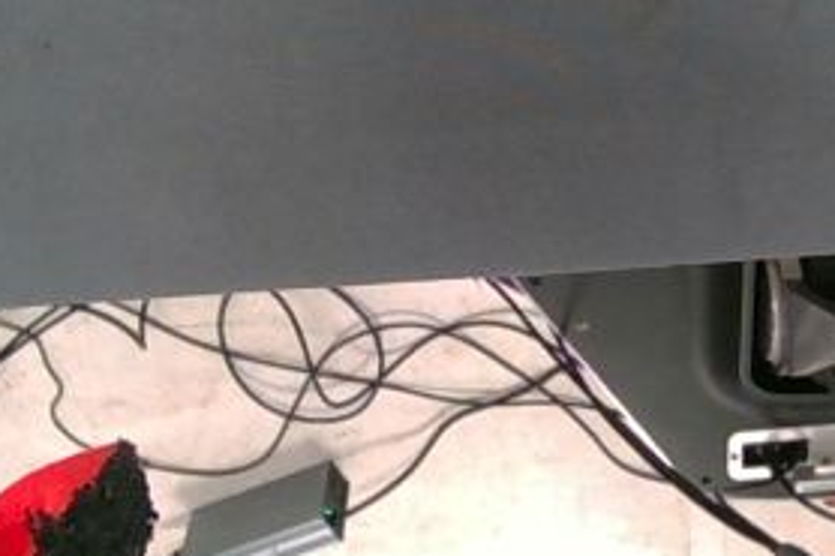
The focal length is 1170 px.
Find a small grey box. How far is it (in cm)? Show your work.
Pixel: (280, 518)
Edges: (180, 554), (347, 495)
Span in pixels = √((347 - 180)² + (554 - 495)²) = 177 px
Real span ≈ 22.0 cm
Depth = focal length · real span / span in pixels = 1170 · 22.0 / 177 = 145.4 cm
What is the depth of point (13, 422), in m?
1.394
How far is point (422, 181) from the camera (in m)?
0.245
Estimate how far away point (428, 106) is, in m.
0.236
